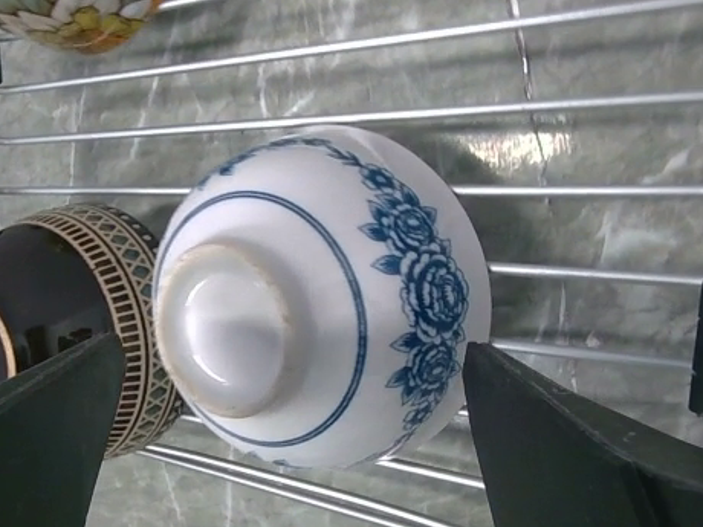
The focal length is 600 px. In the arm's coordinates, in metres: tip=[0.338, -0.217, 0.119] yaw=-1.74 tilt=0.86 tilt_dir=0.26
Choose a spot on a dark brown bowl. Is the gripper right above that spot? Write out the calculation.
Dark brown bowl: at (43, 324)
Where the gripper would land: (301, 348)
Offset right in the picture: about -0.108 m
Offset up in the picture: about -0.005 m (measured in the arm's xy plane; from this camera angle, the point appears above the landing spot)
Picture right, in the arm's axes = (cos(yaw), sin(yaw)) = (cos(-1.74), sin(-1.74)) = (-0.168, -0.986)
Picture up, in the arm's axes = (-sin(yaw), cos(yaw)) = (0.986, -0.168)
Move = offset right * picture right + offset up * picture up = -0.108 * (-0.168, -0.986) + (-0.005) * (0.986, -0.168) = (0.013, 0.107) m
Goal = tip + move = (0.338, -0.217) + (0.013, 0.107) = (0.351, -0.110) m
Distance to move = sqrt(0.013^2 + 0.107^2) = 0.108 m
Lined up (within 0.02 m)? 0.108 >= 0.02, so no
